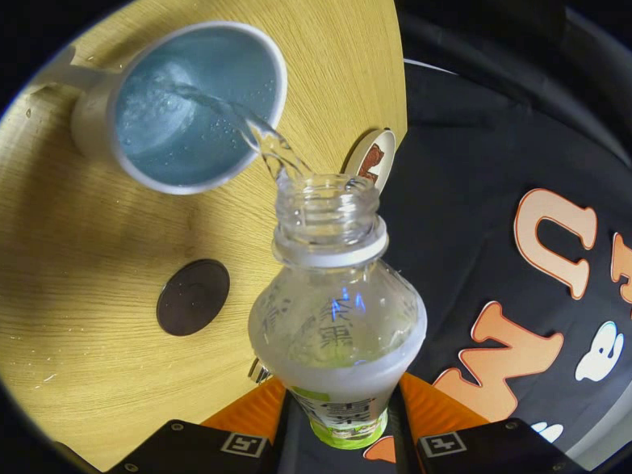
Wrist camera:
Pixel (x=333, y=108) is less than 6 inches from camera, true?
(A) No (B) Yes
(A)
What depth does the camera see pixel (x=248, y=422) at?
(A) 5.8 inches (B) 3.1 inches
(B)
Estimate depth: pixel (x=528, y=379).
(A) 17.2 inches (B) 58.2 inches (C) 9.3 inches (D) 31.6 inches
(A)
